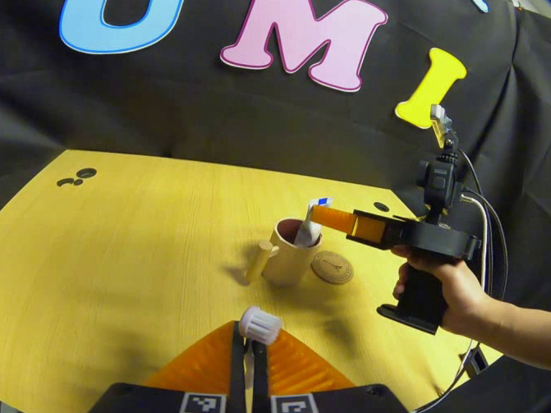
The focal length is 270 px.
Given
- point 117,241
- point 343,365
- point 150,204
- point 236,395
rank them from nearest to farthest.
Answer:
point 236,395, point 343,365, point 117,241, point 150,204

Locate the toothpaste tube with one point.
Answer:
(309, 227)

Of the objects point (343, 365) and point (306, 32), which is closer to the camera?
point (343, 365)

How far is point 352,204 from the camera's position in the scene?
28.91 inches

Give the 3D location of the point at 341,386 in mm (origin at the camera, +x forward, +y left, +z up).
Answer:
(76, -27, -77)

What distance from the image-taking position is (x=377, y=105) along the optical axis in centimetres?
62.6

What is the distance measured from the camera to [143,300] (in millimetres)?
315

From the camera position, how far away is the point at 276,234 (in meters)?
0.382

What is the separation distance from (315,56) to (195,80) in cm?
28.0

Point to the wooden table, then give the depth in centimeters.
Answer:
[97,277], 31.5 centimeters

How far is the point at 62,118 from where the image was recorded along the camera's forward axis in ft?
1.513

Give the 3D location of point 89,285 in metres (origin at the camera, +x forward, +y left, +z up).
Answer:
(0.299, 0.269, -0.131)

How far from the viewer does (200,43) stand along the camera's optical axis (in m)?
0.443

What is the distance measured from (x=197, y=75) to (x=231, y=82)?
0.263 feet

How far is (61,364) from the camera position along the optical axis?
0.179 meters

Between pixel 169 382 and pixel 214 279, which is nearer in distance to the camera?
pixel 169 382

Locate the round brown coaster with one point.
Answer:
(332, 268)

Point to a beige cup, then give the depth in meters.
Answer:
[291, 258], 0.379 meters

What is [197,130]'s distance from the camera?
60.9 centimetres

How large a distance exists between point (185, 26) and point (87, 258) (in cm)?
54.3

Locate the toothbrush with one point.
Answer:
(260, 325)

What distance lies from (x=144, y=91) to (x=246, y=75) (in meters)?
0.238
